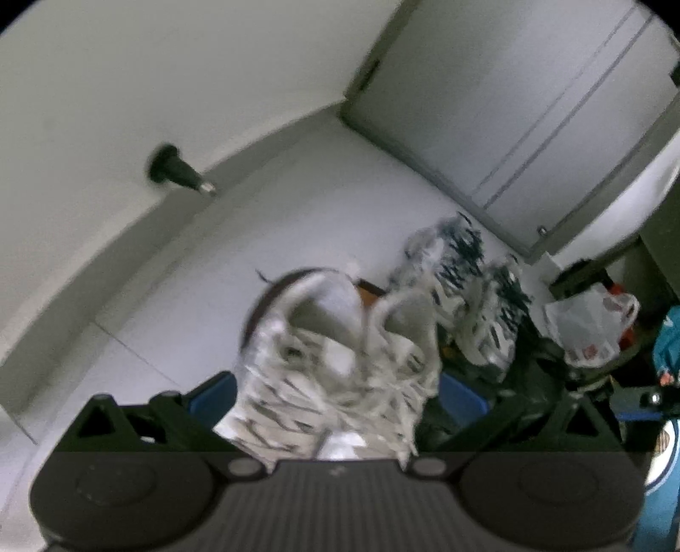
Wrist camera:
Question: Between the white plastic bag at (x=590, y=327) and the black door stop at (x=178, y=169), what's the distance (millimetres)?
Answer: about 894 millimetres

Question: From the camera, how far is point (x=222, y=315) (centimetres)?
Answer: about 34.0 centimetres

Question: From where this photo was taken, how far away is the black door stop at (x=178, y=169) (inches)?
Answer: about 10.0 inches

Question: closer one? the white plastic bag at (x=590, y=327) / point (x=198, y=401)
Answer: point (x=198, y=401)

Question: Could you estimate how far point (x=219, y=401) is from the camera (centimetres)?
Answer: about 11.7 centimetres

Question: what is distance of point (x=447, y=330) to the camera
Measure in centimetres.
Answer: about 40.4 centimetres

